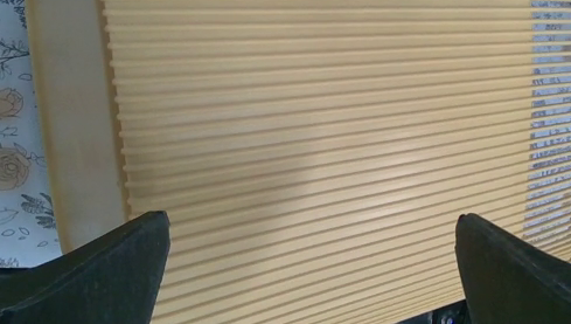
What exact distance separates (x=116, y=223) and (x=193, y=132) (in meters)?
0.040

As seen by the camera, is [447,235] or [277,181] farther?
[447,235]

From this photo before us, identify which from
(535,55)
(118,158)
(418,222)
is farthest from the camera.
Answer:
(535,55)

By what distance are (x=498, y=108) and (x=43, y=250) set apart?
288 millimetres

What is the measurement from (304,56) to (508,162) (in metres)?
0.118

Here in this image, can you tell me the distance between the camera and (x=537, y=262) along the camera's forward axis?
0.324 ft

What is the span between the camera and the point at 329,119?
0.185 meters

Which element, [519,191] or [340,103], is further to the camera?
[519,191]

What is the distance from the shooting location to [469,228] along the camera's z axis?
133mm

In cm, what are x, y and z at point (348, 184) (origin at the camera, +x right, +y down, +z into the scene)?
(2.4, 0.8, 19.0)

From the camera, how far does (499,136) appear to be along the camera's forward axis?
0.225 m

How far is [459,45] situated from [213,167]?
0.118m

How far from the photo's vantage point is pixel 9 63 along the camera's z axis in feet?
1.021

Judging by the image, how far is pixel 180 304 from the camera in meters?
0.168

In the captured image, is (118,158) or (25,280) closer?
(25,280)

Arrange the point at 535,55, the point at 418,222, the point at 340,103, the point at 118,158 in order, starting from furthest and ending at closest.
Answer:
the point at 535,55, the point at 418,222, the point at 340,103, the point at 118,158

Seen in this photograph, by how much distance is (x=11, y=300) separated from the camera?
0.086 meters

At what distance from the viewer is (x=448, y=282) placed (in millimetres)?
226

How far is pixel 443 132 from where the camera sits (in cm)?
20.8

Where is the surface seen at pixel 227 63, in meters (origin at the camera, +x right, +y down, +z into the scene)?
(-0.019, -0.033, 0.168)

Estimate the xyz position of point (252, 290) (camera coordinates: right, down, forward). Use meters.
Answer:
(-0.011, 0.046, 0.180)

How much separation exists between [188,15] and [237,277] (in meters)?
0.089

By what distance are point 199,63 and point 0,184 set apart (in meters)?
0.215
